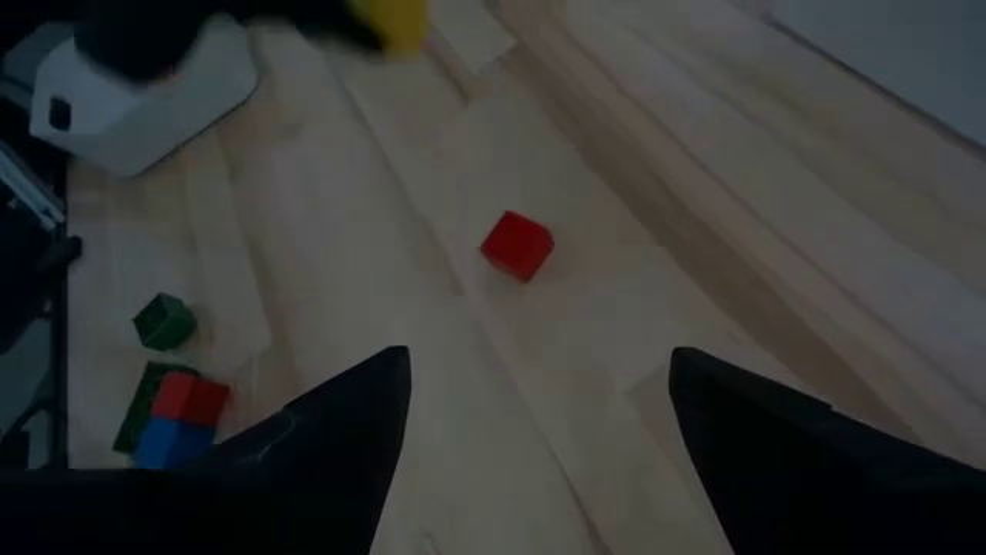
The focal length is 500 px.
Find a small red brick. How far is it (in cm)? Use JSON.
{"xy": [518, 244], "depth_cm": 29.3}
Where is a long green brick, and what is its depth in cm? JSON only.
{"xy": [139, 413], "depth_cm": 34.1}
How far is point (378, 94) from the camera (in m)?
0.43
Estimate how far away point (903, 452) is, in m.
0.06
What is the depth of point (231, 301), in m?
0.39
